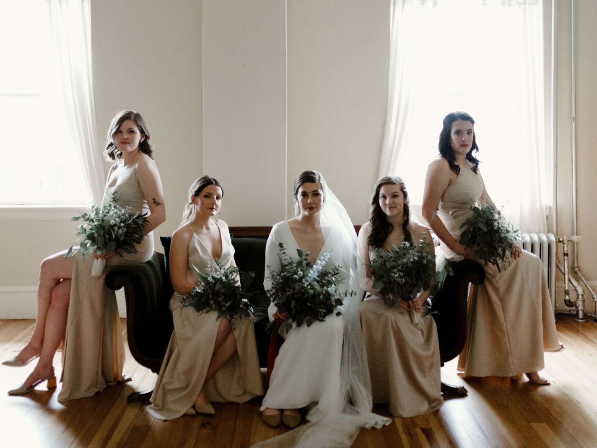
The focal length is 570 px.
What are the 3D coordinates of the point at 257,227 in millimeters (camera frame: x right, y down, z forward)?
(-319, 28, 4467)

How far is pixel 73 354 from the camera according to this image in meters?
3.52

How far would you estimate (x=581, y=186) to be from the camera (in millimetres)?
5250

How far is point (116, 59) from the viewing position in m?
5.04

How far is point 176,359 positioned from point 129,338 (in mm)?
334

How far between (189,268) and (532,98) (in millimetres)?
3442

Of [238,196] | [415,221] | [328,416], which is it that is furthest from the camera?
[238,196]

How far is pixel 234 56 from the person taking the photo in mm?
4552

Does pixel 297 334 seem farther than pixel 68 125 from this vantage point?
No

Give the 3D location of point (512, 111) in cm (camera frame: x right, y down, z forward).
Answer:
(192, -101, 517)

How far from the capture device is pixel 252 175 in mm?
4635

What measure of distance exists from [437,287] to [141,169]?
6.70 ft

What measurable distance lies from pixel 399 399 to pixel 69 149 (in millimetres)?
3799

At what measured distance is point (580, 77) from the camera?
5163 millimetres

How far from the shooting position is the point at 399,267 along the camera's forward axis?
11.0ft

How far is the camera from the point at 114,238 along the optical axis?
3.44 m

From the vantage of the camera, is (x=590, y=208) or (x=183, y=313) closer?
(x=183, y=313)

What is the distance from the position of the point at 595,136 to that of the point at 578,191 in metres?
0.52

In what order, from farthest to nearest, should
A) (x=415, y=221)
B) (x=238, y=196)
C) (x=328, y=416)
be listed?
(x=238, y=196), (x=415, y=221), (x=328, y=416)

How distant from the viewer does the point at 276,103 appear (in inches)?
181

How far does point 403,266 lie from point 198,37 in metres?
2.97

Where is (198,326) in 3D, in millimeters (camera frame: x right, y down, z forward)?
(-585, 604, 3360)

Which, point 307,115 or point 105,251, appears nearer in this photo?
point 105,251
